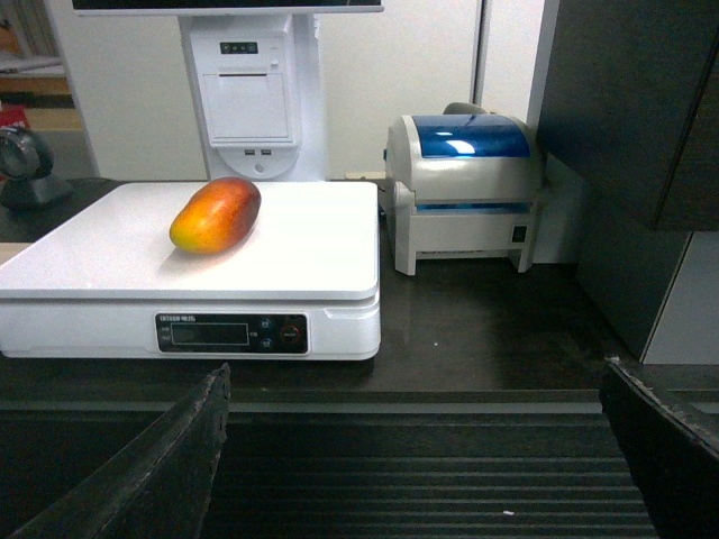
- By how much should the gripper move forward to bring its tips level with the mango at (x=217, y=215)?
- About 0.304 m
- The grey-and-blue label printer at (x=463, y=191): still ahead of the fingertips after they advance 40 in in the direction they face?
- No
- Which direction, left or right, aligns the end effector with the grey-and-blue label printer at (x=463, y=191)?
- Right
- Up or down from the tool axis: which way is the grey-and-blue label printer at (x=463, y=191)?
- Down
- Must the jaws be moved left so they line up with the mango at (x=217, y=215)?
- Yes
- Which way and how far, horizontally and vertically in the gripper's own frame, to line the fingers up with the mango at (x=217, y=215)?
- Left 0.150 m, then down 0.084 m
